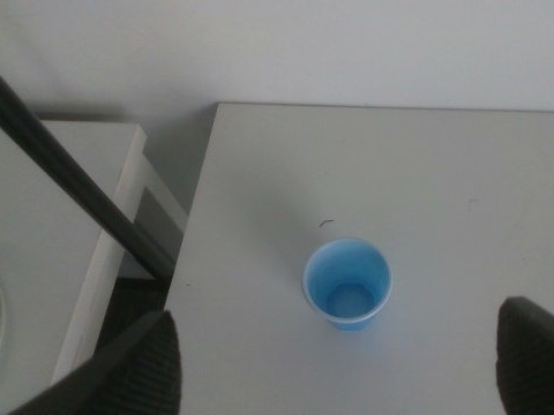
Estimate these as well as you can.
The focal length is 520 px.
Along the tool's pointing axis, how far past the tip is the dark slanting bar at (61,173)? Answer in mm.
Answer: 247 millimeters
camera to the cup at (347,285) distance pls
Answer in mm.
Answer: 494 millimeters
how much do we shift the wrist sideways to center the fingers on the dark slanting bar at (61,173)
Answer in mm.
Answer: left by 186 millimeters
